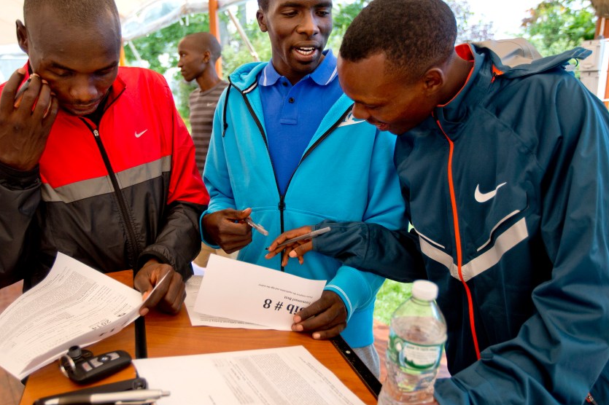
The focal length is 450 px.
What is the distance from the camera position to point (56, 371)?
87cm

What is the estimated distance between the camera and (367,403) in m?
0.81

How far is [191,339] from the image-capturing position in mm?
1010

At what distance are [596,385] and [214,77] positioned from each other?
11.2ft

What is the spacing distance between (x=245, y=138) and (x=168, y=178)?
0.91ft

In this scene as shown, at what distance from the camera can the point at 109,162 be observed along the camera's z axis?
1255 mm

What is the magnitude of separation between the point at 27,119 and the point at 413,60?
0.89 metres

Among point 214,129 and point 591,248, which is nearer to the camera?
point 591,248

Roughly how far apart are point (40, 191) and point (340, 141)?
0.84 meters

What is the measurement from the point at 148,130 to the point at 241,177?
0.33m

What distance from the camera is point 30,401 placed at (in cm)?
78

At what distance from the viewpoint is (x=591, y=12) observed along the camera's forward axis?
16.2ft

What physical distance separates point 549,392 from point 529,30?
5629mm

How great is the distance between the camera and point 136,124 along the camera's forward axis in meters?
1.34

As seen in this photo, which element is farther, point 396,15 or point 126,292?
point 126,292

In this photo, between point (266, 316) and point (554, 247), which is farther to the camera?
point (266, 316)

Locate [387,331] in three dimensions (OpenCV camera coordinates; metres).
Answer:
(0.59, 0.93, 3.31)

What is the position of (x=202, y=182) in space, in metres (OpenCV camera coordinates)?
(-0.34, -0.07, 1.48)

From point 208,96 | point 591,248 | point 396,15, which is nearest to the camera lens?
point 591,248

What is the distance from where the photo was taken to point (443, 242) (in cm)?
103

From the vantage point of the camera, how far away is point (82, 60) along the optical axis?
1065mm

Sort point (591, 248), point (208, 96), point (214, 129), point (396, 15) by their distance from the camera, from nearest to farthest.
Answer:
1. point (591, 248)
2. point (396, 15)
3. point (214, 129)
4. point (208, 96)

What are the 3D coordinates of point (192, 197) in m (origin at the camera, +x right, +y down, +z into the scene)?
(-0.36, -0.02, 1.43)
